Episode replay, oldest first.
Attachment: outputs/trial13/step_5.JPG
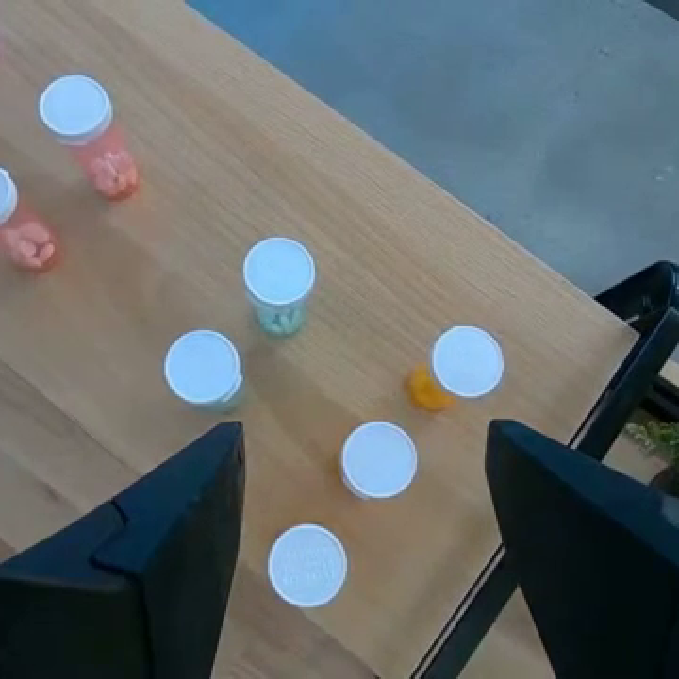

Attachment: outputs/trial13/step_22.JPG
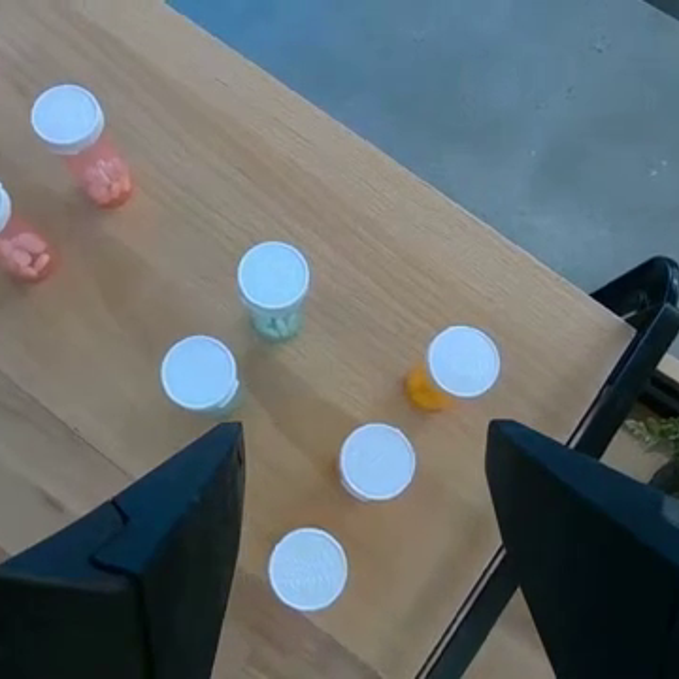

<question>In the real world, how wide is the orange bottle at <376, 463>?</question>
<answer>Around 2.7 centimeters</answer>
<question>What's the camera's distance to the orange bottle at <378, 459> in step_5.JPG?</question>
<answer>Around 21.3 centimeters</answer>
